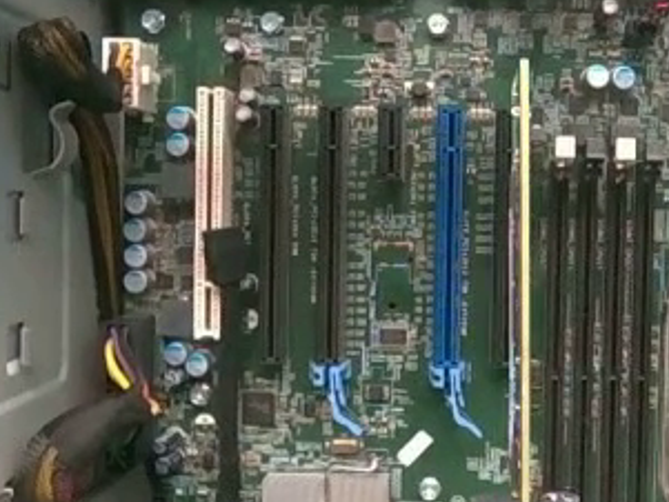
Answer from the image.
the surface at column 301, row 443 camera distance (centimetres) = 32.0
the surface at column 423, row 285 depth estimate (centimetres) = 31.1
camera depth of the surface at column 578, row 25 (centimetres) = 29.8
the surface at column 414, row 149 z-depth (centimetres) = 30.8
